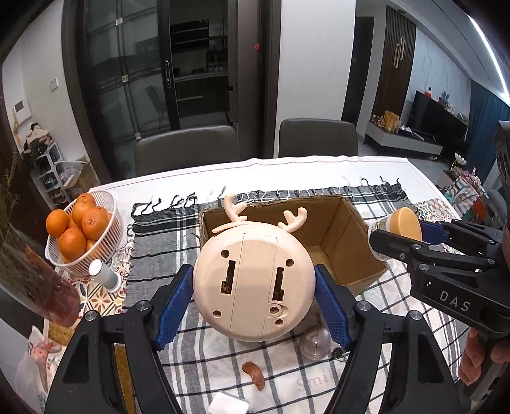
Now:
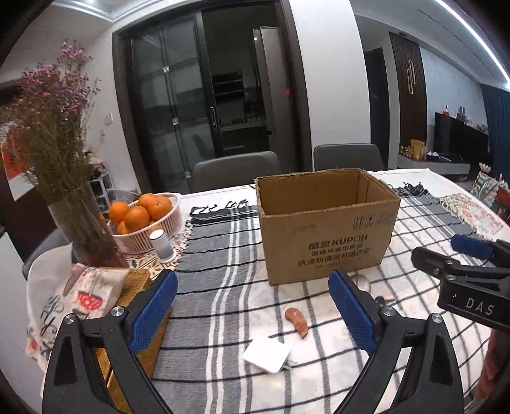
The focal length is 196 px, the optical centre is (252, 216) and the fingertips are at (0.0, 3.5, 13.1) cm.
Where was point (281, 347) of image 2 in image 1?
[241, 403]
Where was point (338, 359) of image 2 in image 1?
[293, 406]
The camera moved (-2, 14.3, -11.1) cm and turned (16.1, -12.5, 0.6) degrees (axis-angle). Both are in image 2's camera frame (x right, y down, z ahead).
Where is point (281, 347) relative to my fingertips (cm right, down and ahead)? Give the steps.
Same point in image 1: (241, 403)
Lens distortion: too large to triangulate
Estimated depth ≈ 21.4 cm
Right of the camera ≈ 3.7 cm
Down from the camera ≈ 17.2 cm
From the fingertips = (right, down, depth) - fingertips = (3.7, 17.2, 21.4) - (0.0, 3.5, 13.1) = (3.7, 13.7, 8.3) cm
Would the fingertips close on that exact spot? no
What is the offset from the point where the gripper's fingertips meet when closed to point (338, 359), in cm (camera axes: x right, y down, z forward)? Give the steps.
Same point in image 1: (293, 406)
Lens distortion: too large to triangulate
Estimated depth ≈ 19.7 cm
Right of the camera ≈ 11.8 cm
Down from the camera ≈ 19.6 cm
From the fingertips = (right, down, depth) - fingertips = (11.8, 19.6, 19.7) - (0.0, 3.5, 13.1) = (11.8, 16.1, 6.6) cm
Would the fingertips close on that exact spot? no
